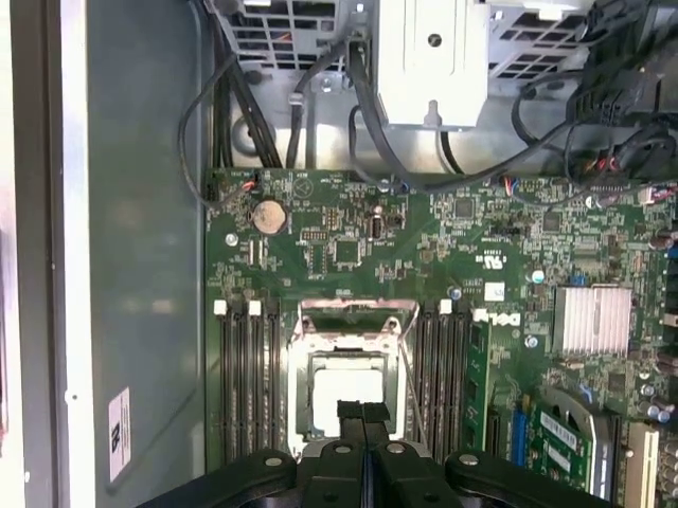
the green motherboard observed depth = 273 millimeters.
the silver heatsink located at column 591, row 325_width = 48 millimeters.
